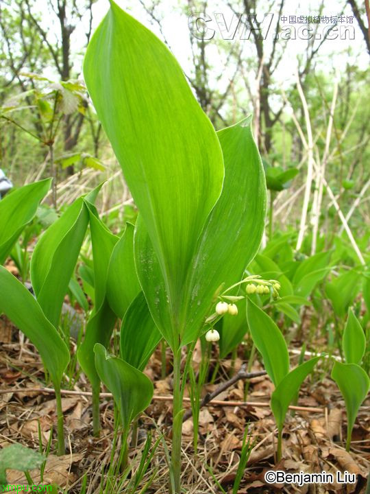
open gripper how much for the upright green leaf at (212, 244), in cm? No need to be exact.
~7 cm

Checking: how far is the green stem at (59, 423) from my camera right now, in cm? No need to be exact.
~34 cm

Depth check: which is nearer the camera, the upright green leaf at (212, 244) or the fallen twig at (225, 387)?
the upright green leaf

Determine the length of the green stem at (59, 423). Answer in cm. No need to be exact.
~4 cm

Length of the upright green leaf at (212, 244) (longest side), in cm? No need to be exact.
~13 cm

